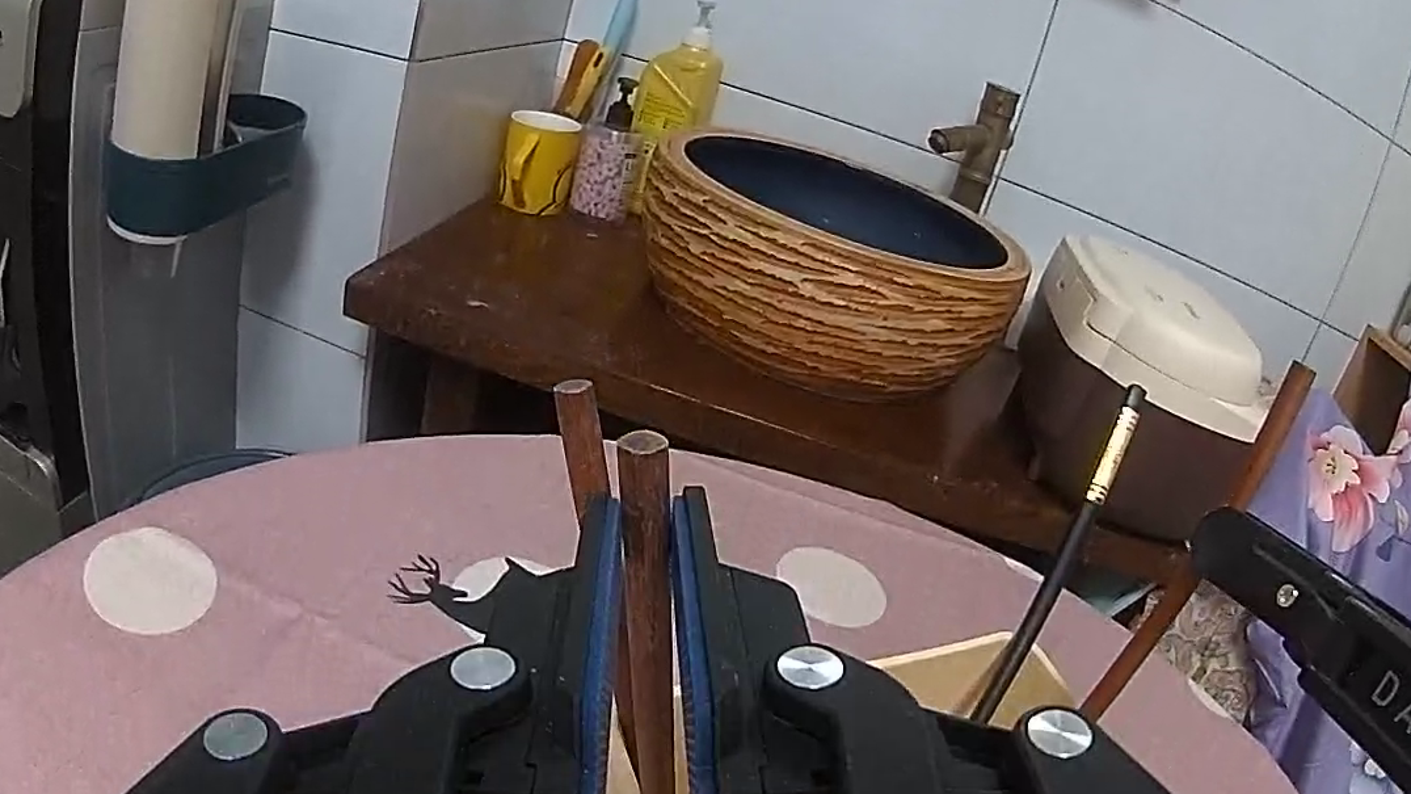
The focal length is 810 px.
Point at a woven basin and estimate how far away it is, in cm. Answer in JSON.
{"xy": [838, 277], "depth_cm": 59.5}
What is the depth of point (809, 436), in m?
0.609
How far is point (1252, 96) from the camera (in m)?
0.816
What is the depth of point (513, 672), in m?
0.076
